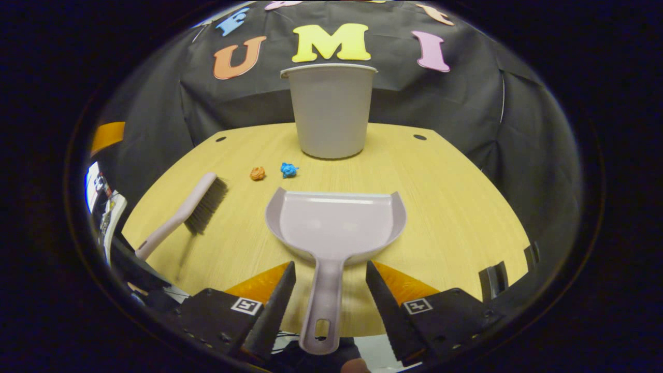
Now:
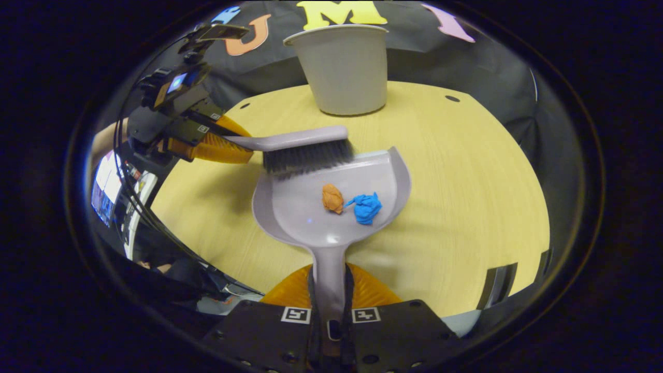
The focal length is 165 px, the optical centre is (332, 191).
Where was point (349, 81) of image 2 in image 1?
[337, 124]
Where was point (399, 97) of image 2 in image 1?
[374, 139]
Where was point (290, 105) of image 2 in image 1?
[270, 143]
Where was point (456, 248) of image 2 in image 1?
[447, 264]
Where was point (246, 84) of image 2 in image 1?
[223, 115]
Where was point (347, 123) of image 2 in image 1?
[332, 166]
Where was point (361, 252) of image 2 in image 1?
hidden
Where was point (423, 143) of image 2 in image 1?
[402, 182]
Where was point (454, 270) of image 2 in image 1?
[451, 280]
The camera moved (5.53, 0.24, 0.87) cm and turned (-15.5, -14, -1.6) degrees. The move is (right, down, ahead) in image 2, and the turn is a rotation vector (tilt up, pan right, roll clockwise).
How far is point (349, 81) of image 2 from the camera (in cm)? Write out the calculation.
Same point in image 1: (337, 124)
Lens distortion: too large to triangulate
Estimated depth ≈ 25.0 cm
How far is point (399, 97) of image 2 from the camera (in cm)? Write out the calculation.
Same point in image 1: (374, 139)
Lens distortion: too large to triangulate
Estimated depth ≈ 36.7 cm
